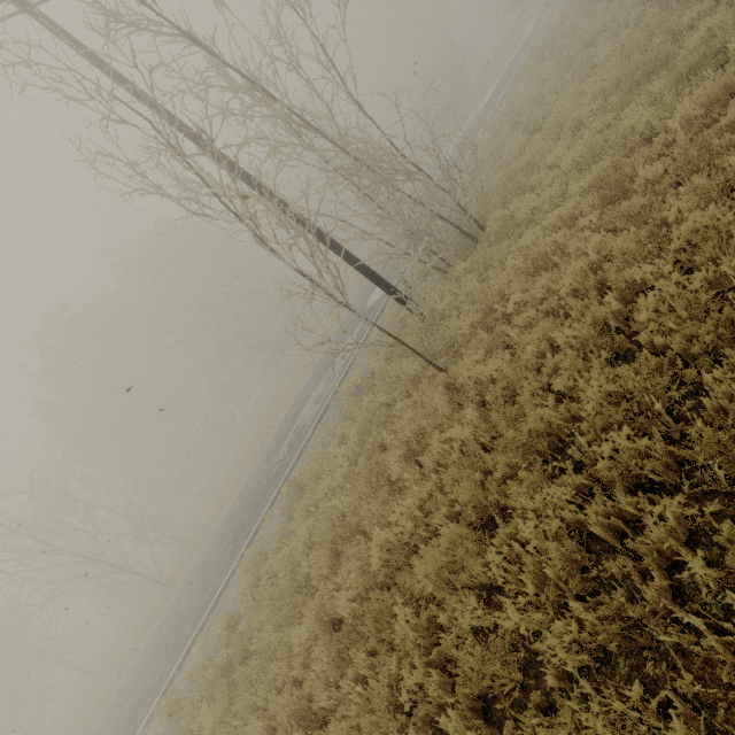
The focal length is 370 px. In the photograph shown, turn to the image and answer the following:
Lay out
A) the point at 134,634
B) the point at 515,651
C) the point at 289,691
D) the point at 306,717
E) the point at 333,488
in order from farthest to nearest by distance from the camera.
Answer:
the point at 134,634 → the point at 333,488 → the point at 289,691 → the point at 306,717 → the point at 515,651

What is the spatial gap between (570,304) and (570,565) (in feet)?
12.9

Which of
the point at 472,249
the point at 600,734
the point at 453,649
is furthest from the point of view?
the point at 472,249

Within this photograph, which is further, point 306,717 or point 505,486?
point 306,717

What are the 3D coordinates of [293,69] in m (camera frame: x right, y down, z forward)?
(-1.73, -6.95, 8.57)

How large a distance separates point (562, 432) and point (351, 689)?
4549 mm

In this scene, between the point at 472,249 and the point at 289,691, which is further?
the point at 472,249

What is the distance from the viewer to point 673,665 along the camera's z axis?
2.84m

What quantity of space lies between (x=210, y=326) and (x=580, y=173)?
1090 inches

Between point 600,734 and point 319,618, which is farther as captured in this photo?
point 319,618

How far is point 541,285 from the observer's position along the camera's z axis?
21.2 feet

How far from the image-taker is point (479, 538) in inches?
198

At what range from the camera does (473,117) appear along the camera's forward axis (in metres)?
25.6

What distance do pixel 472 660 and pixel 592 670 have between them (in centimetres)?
102

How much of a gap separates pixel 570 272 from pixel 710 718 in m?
5.62

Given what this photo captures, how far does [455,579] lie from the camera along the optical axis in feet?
15.2

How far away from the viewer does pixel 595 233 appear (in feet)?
19.7

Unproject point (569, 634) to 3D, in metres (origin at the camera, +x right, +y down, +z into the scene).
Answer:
(1.86, 2.47, 3.40)

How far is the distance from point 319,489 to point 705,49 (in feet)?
38.5

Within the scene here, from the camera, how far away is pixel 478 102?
2839cm

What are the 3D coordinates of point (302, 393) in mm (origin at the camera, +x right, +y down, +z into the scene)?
(-3495, 1392, 19797)

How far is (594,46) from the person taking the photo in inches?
509
